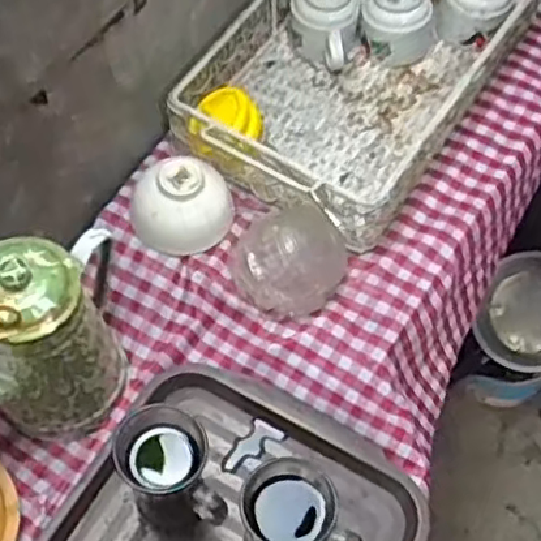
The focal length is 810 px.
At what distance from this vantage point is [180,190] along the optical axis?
826 millimetres

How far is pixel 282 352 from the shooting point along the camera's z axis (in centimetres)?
80.8

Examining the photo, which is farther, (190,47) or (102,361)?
(190,47)

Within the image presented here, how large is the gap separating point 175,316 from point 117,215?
0.130m

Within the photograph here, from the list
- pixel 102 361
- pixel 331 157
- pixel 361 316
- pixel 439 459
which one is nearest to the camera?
pixel 102 361

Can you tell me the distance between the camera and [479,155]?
0.928 metres

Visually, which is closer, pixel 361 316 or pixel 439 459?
pixel 361 316

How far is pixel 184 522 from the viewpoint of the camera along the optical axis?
746 mm

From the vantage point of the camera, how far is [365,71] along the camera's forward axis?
3.239 ft

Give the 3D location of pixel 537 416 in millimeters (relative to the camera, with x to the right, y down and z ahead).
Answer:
(532, 293, 1608)

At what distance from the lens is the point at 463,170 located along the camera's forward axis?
91.4 cm

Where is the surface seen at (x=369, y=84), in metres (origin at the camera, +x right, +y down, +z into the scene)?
(0.116, -0.218, 0.978)

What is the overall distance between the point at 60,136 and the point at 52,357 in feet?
0.742

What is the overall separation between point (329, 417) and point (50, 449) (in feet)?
0.911

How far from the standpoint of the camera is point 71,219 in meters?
0.855

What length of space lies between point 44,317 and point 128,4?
31.5 cm

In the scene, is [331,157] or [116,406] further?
[331,157]

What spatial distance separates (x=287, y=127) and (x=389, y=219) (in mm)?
171

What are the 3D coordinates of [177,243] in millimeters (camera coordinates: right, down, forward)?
(-96, -27, 836)

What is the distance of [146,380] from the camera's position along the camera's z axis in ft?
2.630

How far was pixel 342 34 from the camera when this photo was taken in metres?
0.994

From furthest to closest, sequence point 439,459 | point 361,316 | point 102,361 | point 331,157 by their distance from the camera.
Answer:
point 439,459 → point 331,157 → point 361,316 → point 102,361

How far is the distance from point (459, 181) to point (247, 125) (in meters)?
0.241
